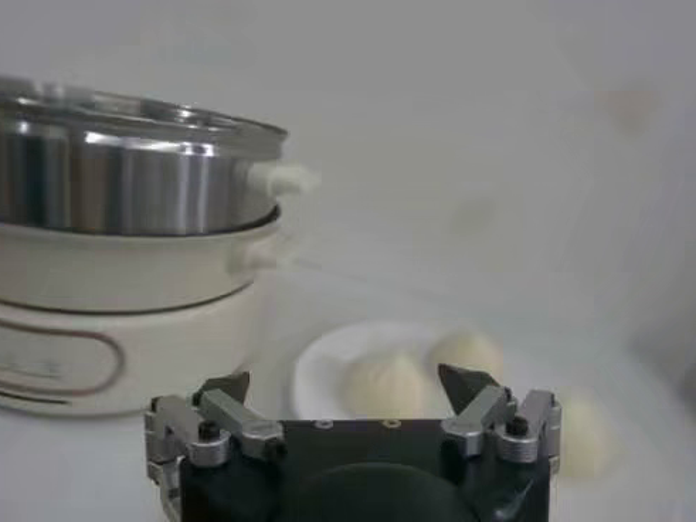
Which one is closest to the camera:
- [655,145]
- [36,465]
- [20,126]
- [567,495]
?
[20,126]

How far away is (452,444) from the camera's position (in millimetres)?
153

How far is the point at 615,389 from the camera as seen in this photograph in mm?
556

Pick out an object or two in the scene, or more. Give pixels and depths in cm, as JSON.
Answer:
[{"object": "steamer", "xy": [81, 170], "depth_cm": 27.0}, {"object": "baozi", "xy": [386, 383], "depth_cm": 42.4}]

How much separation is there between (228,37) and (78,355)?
1.737ft

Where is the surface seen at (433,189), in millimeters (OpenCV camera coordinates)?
(120, -102, 676)

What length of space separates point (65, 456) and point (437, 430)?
0.897ft

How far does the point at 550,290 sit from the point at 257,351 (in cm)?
43.5

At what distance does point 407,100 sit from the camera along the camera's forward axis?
65.1 centimetres

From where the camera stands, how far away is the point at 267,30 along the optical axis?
66.1 centimetres

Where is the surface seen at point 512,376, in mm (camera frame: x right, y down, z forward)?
(184, 130, 535)

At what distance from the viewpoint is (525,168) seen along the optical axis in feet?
2.121

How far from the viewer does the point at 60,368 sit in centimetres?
31.1

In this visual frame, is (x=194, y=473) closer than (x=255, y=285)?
Yes

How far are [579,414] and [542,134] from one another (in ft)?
1.227

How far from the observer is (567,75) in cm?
60.9

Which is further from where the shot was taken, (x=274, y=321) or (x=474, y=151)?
(x=474, y=151)

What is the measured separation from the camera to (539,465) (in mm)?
148
